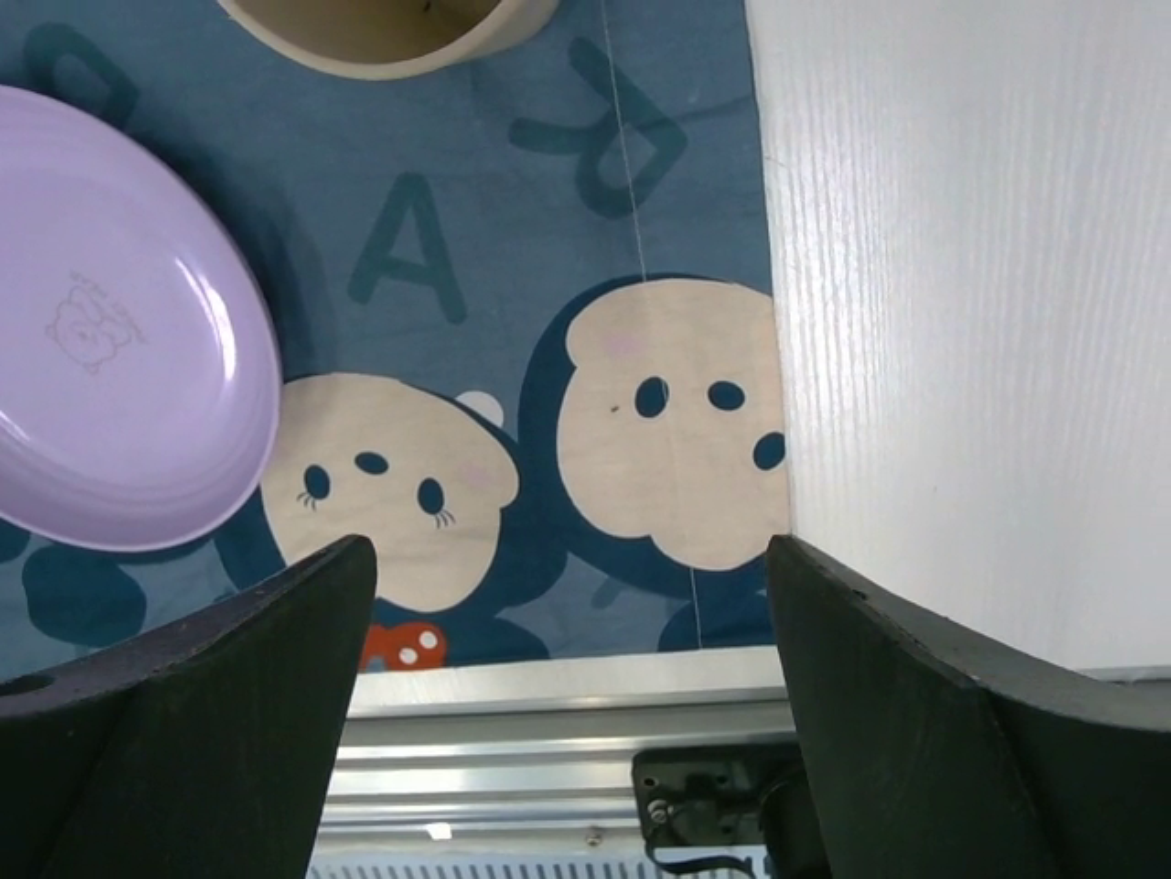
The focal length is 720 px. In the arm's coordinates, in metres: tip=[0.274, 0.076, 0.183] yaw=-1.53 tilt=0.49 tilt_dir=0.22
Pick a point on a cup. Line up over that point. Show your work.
Cup: pixel (343, 37)
Where the gripper would land: (610, 343)
Gap right in the image ≈ -0.061 m
Gap up in the image ≈ 0.100 m
Image right, in the arm's axes = (cos(yaw), sin(yaw)) = (cos(-1.53), sin(-1.53)) = (0.041, -0.999)
Image up, in the arm's axes = (-sin(yaw), cos(yaw)) = (0.999, 0.041)
Move = gap right * image right + gap up * image up = -0.061 * (0.041, -0.999) + 0.100 * (0.999, 0.041) = (0.097, 0.065) m
New position = tip + move = (0.274, 0.076) + (0.097, 0.065) = (0.371, 0.141) m
Length of the move = sqrt(0.097^2 + 0.065^2) = 0.117 m
Lined up before the move (within 0.02 m)? 0.117 >= 0.02, so no
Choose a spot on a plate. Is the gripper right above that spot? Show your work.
Plate: pixel (139, 365)
Where the gripper would land: (610, 343)
Gap right in the image ≈ -0.214 m
Gap up in the image ≈ -0.017 m
Image right, in the arm's axes = (cos(yaw), sin(yaw)) = (cos(-1.53), sin(-1.53)) = (0.041, -0.999)
Image up, in the arm's axes = (-sin(yaw), cos(yaw)) = (0.999, 0.041)
Move = gap right * image right + gap up * image up = -0.214 * (0.041, -0.999) + (-0.017) * (0.999, 0.041) = (-0.026, 0.213) m
New position = tip + move = (0.274, 0.076) + (-0.026, 0.213) = (0.248, 0.289) m
Length of the move = sqrt((-0.026)^2 + 0.213^2) = 0.215 m
Lined up (within 0.02 m)? 0.215 >= 0.02, so no
